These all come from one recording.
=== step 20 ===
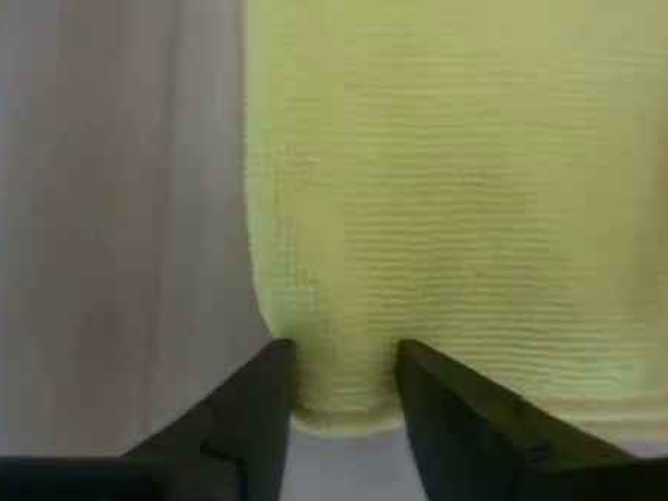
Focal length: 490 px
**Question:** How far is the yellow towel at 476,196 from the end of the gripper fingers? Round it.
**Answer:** 5 cm

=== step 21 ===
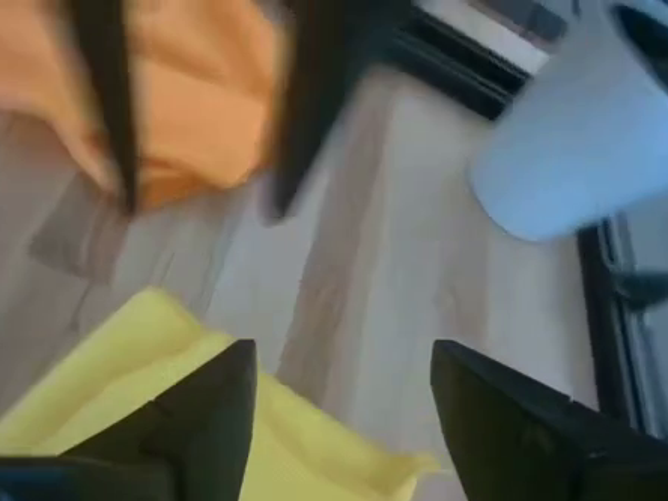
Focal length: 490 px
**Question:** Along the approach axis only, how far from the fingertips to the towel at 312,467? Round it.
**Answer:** 8 cm

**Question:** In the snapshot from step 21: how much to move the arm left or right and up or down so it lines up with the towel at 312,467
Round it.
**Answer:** 0 cm left, 10 cm down

